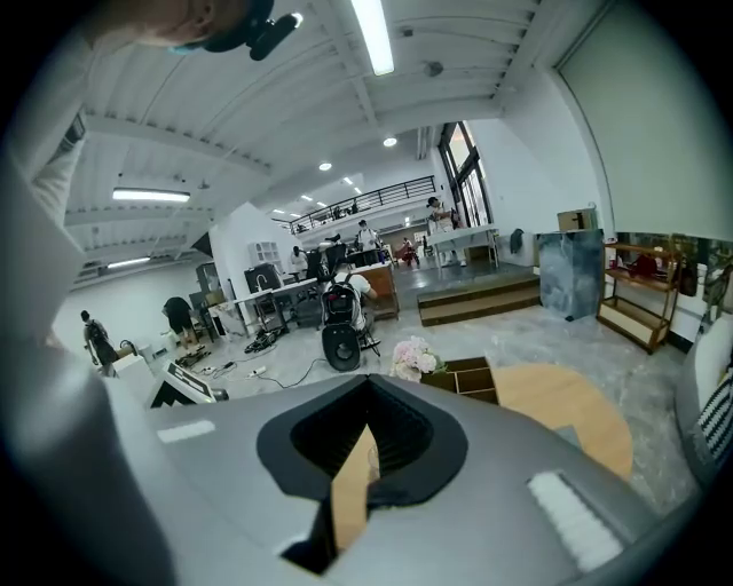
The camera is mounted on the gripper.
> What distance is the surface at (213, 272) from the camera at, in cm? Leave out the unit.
386.6
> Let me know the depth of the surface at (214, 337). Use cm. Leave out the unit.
332.7
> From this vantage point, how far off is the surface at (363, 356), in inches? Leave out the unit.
62.0
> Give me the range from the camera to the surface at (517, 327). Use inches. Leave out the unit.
49.5
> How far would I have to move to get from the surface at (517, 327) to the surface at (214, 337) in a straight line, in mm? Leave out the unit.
5541
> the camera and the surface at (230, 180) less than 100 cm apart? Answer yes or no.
no
